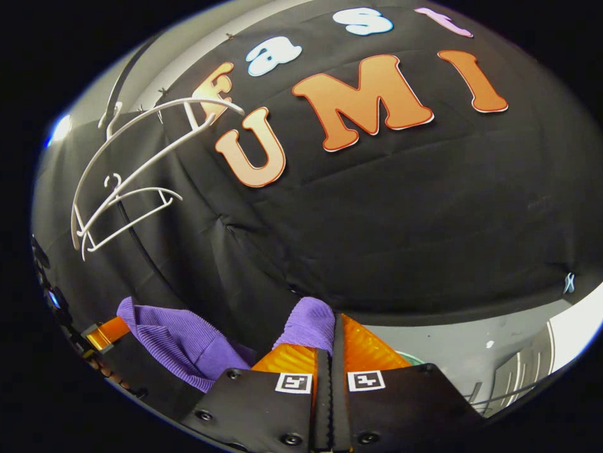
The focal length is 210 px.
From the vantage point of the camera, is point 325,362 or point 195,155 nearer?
point 325,362

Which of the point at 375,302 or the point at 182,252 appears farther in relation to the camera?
the point at 375,302

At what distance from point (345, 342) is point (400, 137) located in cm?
63.2

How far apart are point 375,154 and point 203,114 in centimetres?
81.7

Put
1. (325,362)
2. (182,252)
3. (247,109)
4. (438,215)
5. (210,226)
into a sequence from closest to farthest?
1. (325,362)
2. (438,215)
3. (247,109)
4. (182,252)
5. (210,226)

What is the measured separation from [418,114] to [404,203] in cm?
34.7

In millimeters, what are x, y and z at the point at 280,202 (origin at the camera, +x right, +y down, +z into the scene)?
(-87, -109, 816)

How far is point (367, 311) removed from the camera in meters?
1.06

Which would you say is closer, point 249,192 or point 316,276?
point 249,192

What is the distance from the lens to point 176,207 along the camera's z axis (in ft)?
2.61

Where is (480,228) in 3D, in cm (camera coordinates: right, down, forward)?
(65.3, 0.1, 52.2)

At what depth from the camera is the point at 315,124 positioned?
1.935ft

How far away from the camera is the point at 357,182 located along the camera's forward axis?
2.102 ft

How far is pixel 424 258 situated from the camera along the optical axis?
689mm

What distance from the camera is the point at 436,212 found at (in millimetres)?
576

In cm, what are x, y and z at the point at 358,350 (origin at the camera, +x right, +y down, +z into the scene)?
(2.9, 7.7, 8.7)

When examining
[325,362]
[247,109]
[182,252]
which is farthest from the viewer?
[182,252]

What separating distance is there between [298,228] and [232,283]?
437 millimetres

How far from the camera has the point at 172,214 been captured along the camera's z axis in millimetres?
780

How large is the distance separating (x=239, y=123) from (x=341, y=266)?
833mm

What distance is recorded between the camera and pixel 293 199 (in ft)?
2.56

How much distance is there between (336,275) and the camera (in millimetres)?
925

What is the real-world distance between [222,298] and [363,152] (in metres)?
0.93
